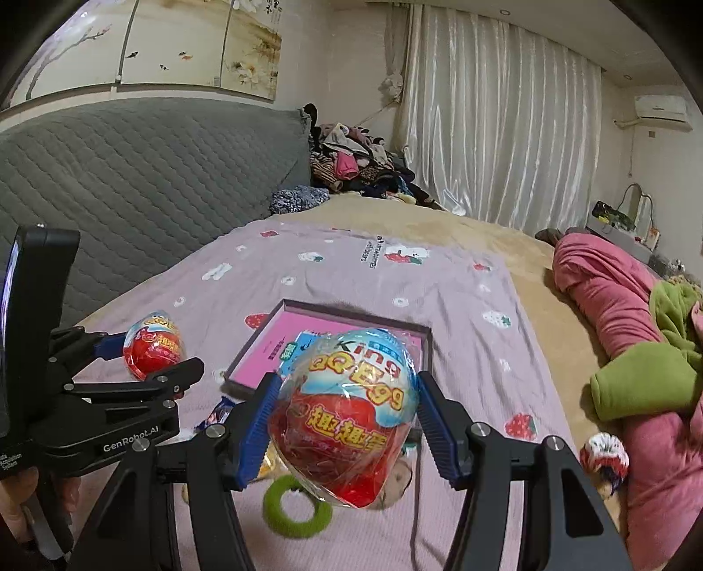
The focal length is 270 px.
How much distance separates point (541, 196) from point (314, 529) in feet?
9.921

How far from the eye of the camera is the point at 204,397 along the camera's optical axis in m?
0.359

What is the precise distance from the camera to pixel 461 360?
461 mm

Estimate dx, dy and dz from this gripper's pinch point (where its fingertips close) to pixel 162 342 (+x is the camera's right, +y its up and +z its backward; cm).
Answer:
(-13.1, 1.2, -2.4)

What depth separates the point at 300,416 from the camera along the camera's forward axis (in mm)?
82

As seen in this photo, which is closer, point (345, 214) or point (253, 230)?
point (253, 230)

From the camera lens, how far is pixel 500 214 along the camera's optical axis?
225.4 cm

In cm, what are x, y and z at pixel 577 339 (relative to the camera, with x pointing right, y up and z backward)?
(61.3, -8.8, -53.0)

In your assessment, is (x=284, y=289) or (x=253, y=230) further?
(x=253, y=230)

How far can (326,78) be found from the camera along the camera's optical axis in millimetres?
2021

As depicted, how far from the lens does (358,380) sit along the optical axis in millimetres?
86

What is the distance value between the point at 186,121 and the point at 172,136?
0.337 ft

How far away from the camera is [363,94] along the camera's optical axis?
2.066 metres

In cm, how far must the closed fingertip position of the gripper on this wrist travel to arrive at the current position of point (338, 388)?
4.7

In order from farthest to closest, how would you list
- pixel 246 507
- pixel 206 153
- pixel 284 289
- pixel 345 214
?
pixel 345 214 > pixel 206 153 > pixel 284 289 > pixel 246 507

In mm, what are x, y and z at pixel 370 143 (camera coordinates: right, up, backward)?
(169, 1324, -1892)

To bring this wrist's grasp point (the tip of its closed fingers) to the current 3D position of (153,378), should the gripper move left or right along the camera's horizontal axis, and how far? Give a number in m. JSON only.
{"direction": "left", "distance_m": 0.118}

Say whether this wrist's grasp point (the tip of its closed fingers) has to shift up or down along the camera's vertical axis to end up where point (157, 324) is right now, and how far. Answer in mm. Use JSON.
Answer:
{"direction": "up", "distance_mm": 24}

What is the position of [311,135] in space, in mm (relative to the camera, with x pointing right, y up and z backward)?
(-268, 1225, -1640)

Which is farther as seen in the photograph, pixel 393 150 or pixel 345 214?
pixel 393 150

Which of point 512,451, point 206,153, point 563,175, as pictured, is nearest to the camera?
point 512,451

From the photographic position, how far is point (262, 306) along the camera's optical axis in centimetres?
56.6

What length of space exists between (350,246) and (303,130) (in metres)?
1.215

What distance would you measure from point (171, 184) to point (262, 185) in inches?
22.03

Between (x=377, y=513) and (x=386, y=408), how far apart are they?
0.251m

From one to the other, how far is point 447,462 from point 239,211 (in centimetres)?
120.2

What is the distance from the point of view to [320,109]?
81.77 inches
